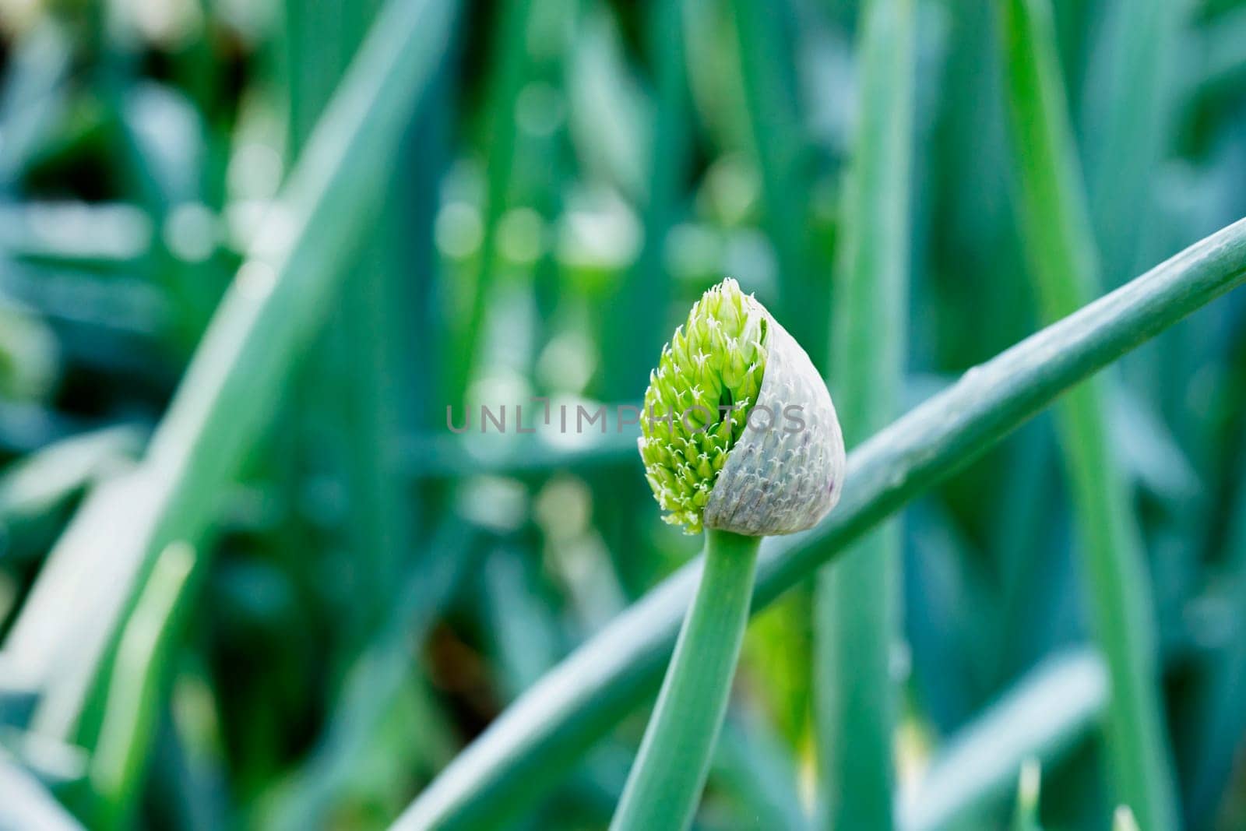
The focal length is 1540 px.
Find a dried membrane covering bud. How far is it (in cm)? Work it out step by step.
Location: (739, 424)
Edge pixels: (707, 292), (766, 533)
Size in the image = √((766 - 707)² + (533 - 292)²) = 248 px
Actual size ≈ 3.2 cm
Distance from the camera = focal length · actual size / size in the image = 1540 · 3.2 / 248 = 19.9 cm
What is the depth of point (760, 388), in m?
0.20
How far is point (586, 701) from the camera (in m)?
0.26
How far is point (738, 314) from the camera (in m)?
0.20
